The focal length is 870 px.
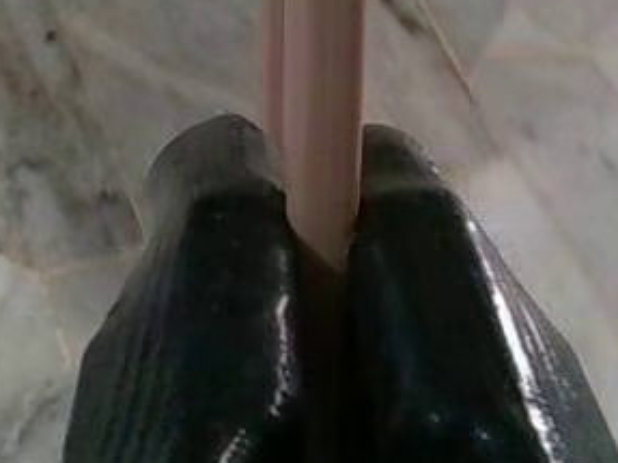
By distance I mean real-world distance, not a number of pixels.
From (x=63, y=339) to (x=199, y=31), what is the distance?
308 mm

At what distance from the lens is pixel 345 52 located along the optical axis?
6.7 centimetres

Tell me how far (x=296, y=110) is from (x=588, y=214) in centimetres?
77.4

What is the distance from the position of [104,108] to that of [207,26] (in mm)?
127

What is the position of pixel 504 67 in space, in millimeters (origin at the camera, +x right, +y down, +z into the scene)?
(182, -154, 837)

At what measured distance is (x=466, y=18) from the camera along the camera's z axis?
84.7 cm

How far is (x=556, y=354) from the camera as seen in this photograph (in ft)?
0.214

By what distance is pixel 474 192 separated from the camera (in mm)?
796

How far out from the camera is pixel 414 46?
2.731 feet

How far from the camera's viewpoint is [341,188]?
6.9 cm

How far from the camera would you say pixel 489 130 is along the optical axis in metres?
0.816

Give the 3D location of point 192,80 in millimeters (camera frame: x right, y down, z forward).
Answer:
(-108, -139, 800)

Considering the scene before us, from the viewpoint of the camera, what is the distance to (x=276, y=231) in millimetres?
67

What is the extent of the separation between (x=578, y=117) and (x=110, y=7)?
0.448 meters

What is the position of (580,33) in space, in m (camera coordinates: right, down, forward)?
(0.258, -0.190, 0.856)

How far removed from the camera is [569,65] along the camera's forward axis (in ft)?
2.772

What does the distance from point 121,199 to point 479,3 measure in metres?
0.391

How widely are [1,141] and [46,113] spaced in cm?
4.7
